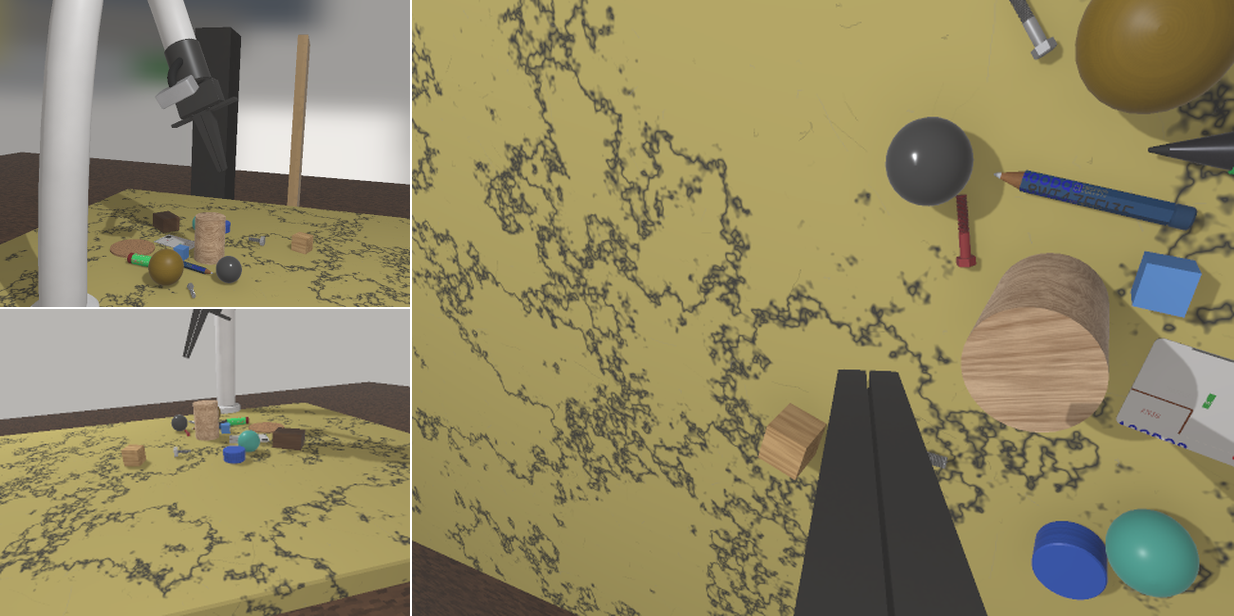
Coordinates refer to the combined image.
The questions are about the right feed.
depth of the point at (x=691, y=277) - 395 mm.
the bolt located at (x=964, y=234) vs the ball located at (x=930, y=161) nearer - The ball.
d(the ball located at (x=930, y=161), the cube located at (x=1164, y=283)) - 118 mm.
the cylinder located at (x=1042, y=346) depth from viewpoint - 215 mm.
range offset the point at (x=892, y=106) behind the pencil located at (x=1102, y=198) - 38 mm.
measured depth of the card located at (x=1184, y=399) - 274 mm.
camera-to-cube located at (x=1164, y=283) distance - 242 mm.
